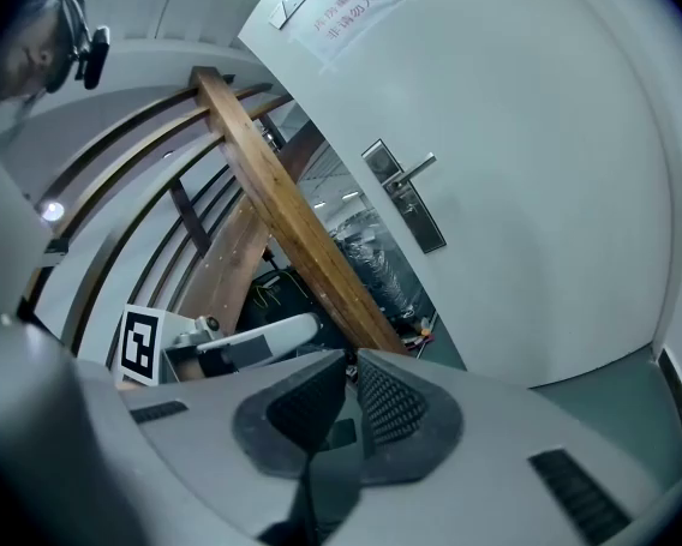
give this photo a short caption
gripper's view of a doorway and wooden beams
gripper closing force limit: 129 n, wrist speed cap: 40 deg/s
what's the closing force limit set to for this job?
the closing force limit is 129 n.
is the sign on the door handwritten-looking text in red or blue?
red
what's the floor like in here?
smooth and greenish
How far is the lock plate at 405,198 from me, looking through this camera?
44.6 cm
